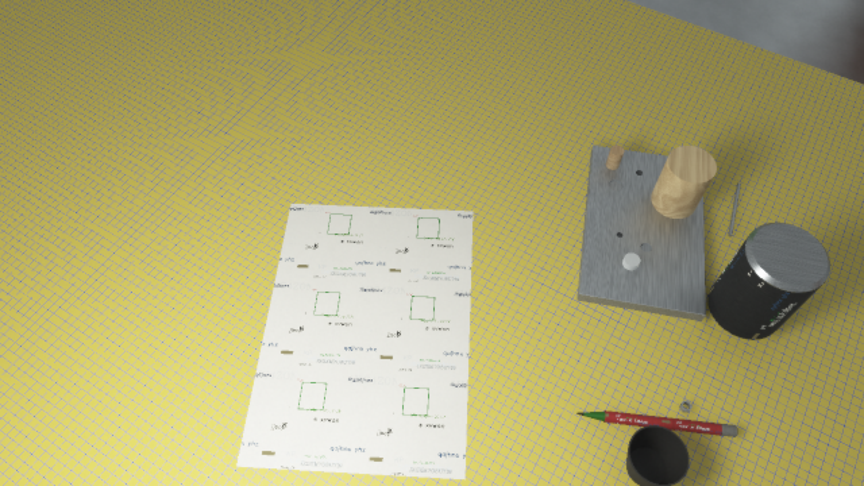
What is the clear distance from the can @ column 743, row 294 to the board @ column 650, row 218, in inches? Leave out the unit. 0.2
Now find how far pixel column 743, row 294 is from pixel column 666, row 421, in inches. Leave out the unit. 5.5
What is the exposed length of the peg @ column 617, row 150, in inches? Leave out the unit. 1.0
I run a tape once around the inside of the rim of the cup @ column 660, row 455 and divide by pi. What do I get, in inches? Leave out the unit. 1.9
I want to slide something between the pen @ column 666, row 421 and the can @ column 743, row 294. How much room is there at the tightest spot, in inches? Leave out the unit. 3.7
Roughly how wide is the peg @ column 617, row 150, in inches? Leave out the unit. 0.6
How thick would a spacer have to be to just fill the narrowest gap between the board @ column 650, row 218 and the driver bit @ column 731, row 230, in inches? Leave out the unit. 1.2
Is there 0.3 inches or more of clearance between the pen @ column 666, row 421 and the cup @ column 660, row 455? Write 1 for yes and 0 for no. 1
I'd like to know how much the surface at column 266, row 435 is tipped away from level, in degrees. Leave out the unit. 0
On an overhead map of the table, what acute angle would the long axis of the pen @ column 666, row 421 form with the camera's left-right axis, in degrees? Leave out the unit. 7
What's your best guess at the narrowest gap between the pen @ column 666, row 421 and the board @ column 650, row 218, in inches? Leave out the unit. 4.3
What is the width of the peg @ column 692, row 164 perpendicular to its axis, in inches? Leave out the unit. 2.0
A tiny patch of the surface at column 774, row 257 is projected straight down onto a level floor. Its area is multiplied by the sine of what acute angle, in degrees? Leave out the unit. 90
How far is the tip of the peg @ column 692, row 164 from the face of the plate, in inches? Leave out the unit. 2.6
